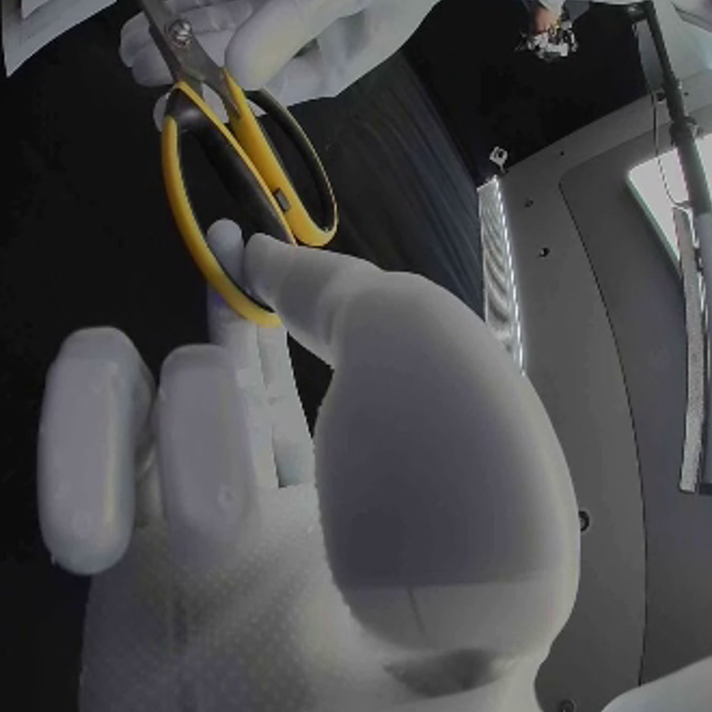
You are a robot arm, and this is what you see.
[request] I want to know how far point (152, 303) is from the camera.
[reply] about 0.412 m
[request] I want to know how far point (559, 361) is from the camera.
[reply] about 1.348 m
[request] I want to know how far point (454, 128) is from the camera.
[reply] about 2.299 m
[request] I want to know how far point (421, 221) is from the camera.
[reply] about 1.327 m
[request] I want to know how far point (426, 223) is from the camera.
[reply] about 1.363 m
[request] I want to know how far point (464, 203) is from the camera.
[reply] about 2.042 m
